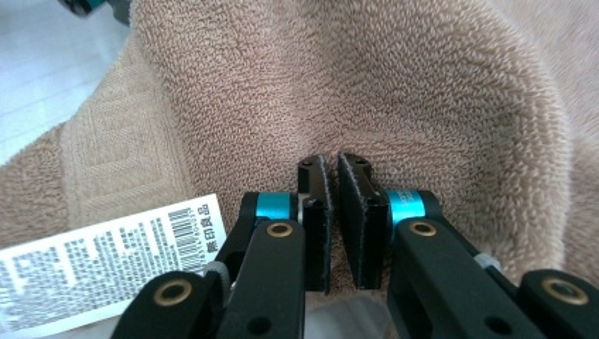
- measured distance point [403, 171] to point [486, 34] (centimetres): 4.7
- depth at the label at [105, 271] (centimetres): 12.7
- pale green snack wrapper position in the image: no pale green snack wrapper visible
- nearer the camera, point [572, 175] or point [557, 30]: point [572, 175]
